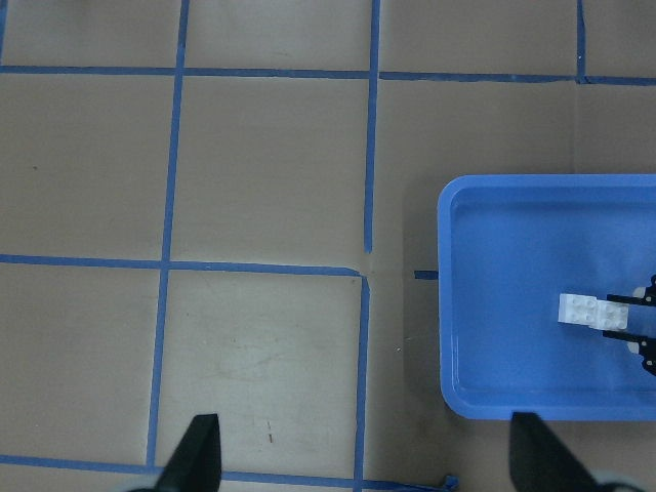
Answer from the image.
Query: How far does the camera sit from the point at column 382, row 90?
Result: That's 57.6 centimetres.
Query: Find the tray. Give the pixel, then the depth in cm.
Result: column 445, row 306, 51.6 centimetres
